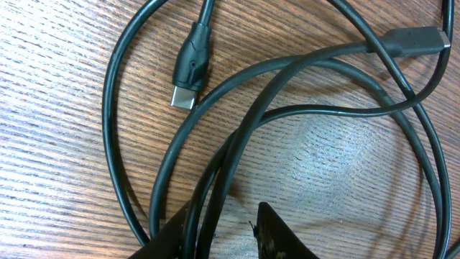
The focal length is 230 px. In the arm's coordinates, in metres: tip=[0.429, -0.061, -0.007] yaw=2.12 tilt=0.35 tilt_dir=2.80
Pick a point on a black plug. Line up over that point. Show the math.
Black plug: pixel (192, 60)
Where the gripper would land: (224, 204)
Gap right in the picture ≈ -0.013 m
Gap up in the picture ≈ 0.059 m
Picture right, in the arm's axes = (cos(yaw), sin(yaw)) = (cos(2.12), sin(2.12)) = (-0.522, 0.853)
Picture up, in the arm's axes = (-sin(yaw), cos(yaw)) = (-0.853, -0.522)
Move = gap right × picture right + gap up × picture up = -0.013 × (-0.522, 0.853) + 0.059 × (-0.853, -0.522) = (-0.044, -0.042) m
Goal = tip + move = (0.429, -0.061) + (-0.044, -0.042) = (0.385, -0.103) m
Length of the move = √((-0.044)² + (-0.042)²) = 0.061 m
Lined up already (within 0.02 m)? 0.061 ≥ 0.02, so no
